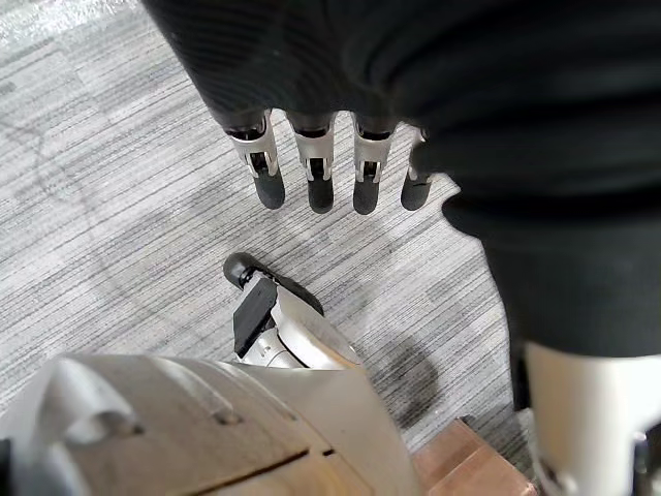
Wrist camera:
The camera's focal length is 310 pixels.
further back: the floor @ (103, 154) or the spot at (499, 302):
The spot at (499, 302).
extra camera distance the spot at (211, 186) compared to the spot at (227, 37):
43.7 cm.
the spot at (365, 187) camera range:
17.7 cm.
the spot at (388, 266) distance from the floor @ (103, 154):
49.0 cm.
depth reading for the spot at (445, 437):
59.4 cm.
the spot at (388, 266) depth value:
56.1 cm.
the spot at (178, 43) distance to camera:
7.1 cm.
